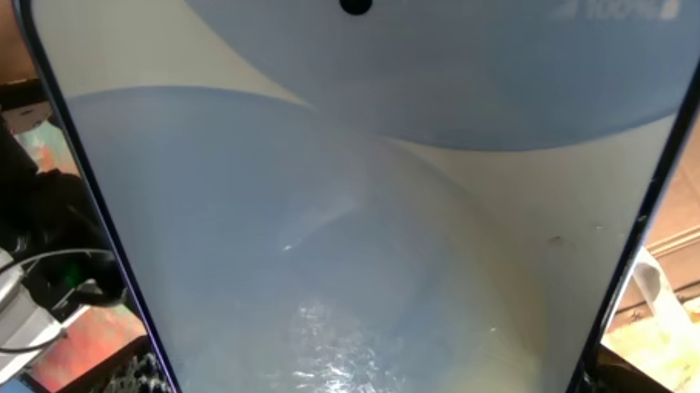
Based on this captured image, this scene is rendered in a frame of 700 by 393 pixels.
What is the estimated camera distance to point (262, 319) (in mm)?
80

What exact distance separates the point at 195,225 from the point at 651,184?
0.060 m

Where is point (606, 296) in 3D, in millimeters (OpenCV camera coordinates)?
(37, 15, 71)

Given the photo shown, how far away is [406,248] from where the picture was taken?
0.228 ft

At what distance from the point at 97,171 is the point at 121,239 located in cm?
1.1

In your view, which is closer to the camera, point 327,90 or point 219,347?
point 327,90

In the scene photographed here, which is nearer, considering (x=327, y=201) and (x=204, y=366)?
(x=327, y=201)

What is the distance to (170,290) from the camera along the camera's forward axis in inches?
3.08

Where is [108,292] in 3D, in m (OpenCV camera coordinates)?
(-0.211, 0.083, 0.451)

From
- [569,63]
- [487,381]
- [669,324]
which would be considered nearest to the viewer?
[569,63]

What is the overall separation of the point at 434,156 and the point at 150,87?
0.114 ft

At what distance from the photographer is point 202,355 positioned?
0.288ft

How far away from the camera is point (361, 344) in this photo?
81 millimetres

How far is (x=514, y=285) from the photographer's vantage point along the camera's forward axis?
72mm

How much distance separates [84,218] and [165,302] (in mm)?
419

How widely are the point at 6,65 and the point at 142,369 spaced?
1.668 ft

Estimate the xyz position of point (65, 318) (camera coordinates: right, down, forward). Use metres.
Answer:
(-0.245, 0.105, 0.446)

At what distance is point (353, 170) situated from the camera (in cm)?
6.3

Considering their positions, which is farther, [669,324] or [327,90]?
[669,324]

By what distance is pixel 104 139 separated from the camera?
0.212 ft

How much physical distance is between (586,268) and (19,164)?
0.516 metres

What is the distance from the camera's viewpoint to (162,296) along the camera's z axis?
7.9cm

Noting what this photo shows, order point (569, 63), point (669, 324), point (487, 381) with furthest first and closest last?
point (669, 324)
point (487, 381)
point (569, 63)
